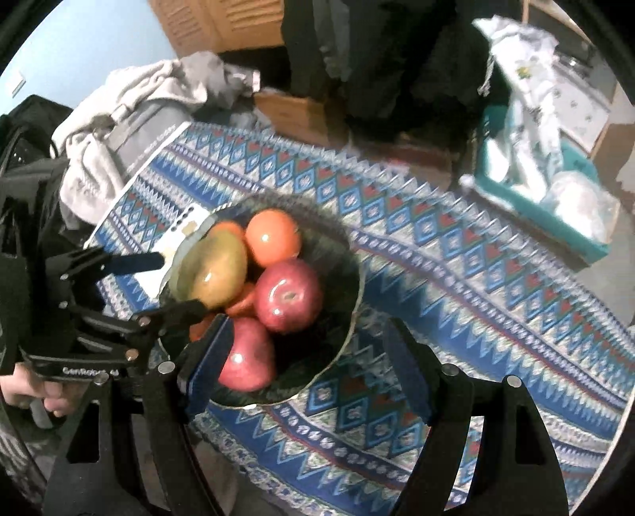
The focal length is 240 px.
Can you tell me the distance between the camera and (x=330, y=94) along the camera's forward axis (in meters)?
0.616

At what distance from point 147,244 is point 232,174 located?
0.639 ft

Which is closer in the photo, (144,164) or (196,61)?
(144,164)

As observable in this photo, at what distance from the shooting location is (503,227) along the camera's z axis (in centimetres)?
22.7

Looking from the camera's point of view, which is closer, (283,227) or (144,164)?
(283,227)

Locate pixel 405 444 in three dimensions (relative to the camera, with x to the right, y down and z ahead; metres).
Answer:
(0.098, 0.187, 0.177)

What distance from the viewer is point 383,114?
430mm

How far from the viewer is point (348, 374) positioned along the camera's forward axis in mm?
207

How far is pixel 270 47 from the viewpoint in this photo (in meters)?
0.547

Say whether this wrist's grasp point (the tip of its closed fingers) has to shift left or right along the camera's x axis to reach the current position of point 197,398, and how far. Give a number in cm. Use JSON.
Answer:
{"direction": "left", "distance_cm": 3.9}

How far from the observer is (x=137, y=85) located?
0.360m

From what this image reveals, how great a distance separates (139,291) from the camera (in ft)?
1.033

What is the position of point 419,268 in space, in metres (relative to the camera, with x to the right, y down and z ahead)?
(0.117, 0.012, 0.238)

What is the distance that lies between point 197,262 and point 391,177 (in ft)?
0.829

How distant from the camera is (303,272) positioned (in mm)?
219

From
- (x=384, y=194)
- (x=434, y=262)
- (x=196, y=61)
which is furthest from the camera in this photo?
(x=196, y=61)

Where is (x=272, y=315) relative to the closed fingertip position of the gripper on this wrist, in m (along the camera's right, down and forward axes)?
(-0.032, 0.014, 0.079)

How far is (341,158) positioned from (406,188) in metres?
0.100

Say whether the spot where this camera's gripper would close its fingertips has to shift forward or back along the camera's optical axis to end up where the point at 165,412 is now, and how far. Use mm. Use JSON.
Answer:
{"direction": "back", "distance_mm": 78}

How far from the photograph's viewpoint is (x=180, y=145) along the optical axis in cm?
41.8

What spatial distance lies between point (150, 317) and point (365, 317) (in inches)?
7.38

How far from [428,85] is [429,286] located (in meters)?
0.438

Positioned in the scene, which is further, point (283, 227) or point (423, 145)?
point (423, 145)

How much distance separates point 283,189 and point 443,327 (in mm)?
273

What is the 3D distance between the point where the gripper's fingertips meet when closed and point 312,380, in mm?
77

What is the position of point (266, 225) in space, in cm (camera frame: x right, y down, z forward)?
(-4.2, -3.3, 25.3)

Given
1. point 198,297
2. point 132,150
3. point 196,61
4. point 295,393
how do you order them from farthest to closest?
point 196,61 → point 132,150 → point 198,297 → point 295,393
